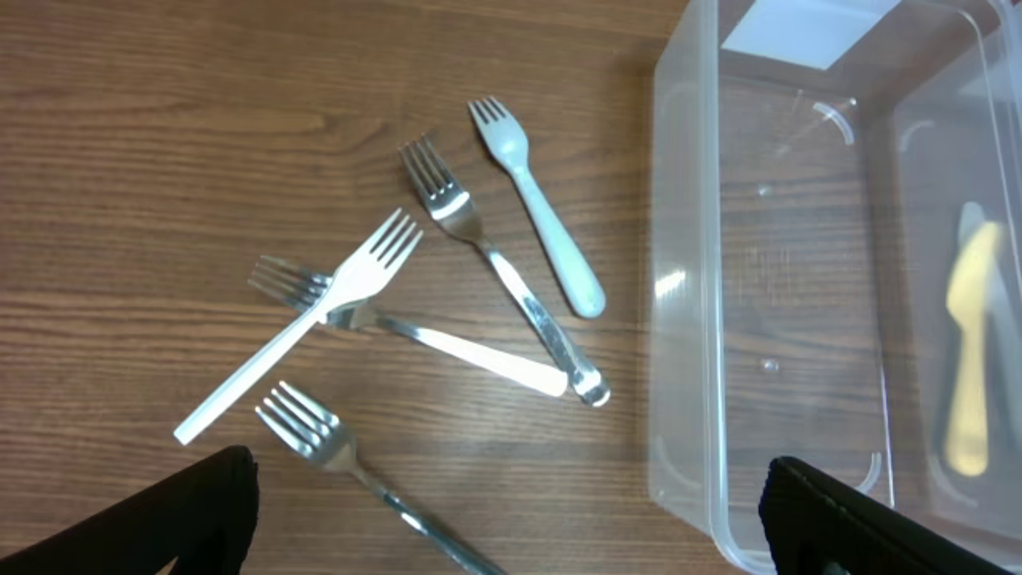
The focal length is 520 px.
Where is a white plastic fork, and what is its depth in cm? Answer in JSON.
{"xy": [499, 126], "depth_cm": 32.8}
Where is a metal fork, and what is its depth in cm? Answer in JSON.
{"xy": [449, 205], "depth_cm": 31.5}
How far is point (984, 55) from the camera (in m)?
0.31
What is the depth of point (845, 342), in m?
0.34
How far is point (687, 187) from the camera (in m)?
0.27
